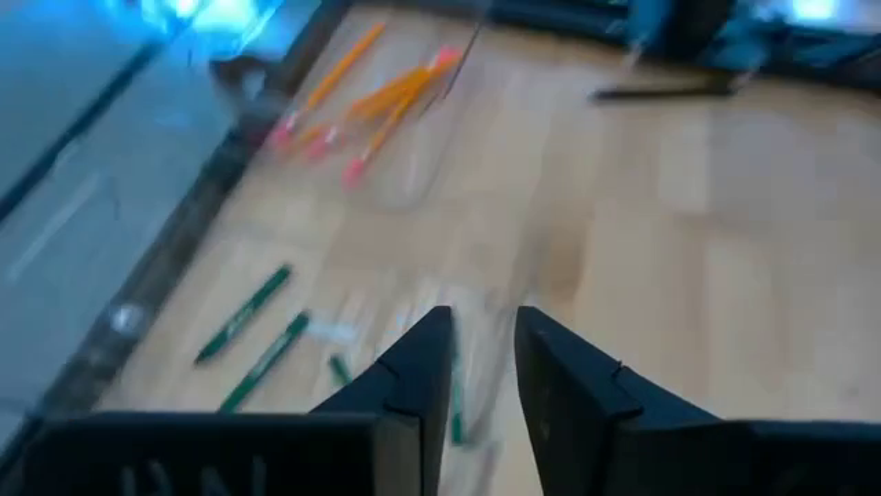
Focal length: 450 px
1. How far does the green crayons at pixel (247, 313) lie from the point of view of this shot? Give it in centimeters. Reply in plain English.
Depth: 31.3 cm.
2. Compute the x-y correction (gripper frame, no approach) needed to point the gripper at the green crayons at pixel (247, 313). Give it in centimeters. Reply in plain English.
The sideways and vertical offset from the gripper's axis to the green crayons at pixel (247, 313) is 15.0 cm left and 9.2 cm down.
